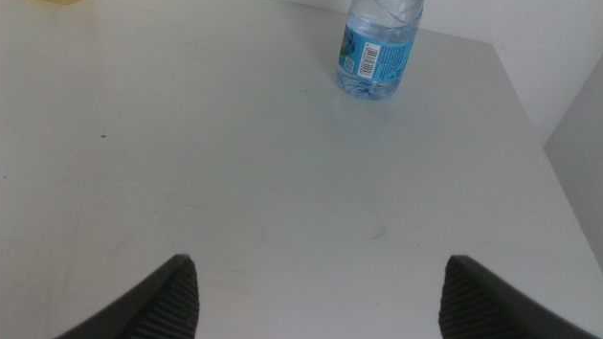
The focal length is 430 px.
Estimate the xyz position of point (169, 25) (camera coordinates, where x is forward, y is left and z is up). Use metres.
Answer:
(0.478, 0.145, 0.159)

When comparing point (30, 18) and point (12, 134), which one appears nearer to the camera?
point (12, 134)

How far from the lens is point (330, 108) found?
16.06 inches

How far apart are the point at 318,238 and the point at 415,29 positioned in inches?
8.77

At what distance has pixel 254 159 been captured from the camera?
0.336 metres

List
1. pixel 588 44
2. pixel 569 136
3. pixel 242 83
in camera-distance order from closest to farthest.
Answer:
1. pixel 242 83
2. pixel 588 44
3. pixel 569 136

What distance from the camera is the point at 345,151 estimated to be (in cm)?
36.2

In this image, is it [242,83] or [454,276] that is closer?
[454,276]

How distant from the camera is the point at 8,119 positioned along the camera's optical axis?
323mm

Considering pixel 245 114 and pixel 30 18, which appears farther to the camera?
pixel 30 18

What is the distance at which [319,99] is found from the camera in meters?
0.416

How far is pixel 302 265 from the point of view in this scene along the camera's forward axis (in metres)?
0.270

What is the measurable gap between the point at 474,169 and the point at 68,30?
41.1 cm

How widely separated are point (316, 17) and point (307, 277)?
40.0 cm

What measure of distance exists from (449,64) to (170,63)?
1.056 ft

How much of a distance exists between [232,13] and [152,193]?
0.315 m

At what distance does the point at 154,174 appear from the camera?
30.6 centimetres

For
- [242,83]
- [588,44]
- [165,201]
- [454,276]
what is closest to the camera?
[454,276]

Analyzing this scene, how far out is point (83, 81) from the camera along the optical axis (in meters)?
0.374

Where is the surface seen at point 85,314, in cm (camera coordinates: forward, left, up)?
(22.4, 11.1, -7.5)

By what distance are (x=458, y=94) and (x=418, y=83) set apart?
0.044 meters

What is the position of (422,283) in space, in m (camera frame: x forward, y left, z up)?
(0.275, -0.076, -0.072)

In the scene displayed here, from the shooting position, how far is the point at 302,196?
1.032 ft
